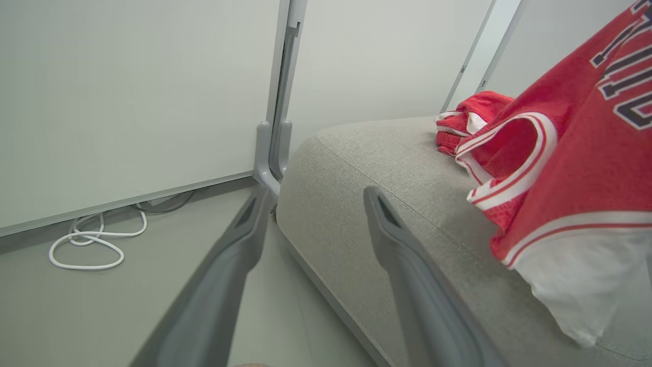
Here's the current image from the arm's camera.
Please identify which of pixel (548, 328) and pixel (108, 28) is nearest the camera.
a: pixel (108, 28)
b: pixel (548, 328)
b
How far apart are pixel (496, 248) and pixel (108, 28) in real space, point to point?
a: 291 centimetres
b: 136 centimetres
c: 64 centimetres
c
For my depth test, please say which of pixel (102, 143) and pixel (376, 319) is the farther object.
a: pixel (102, 143)
b: pixel (376, 319)
a
Looking at this photo, is pixel (113, 29) or pixel (209, 23) farther from where the picture was taken?
a: pixel (113, 29)
b: pixel (209, 23)
b
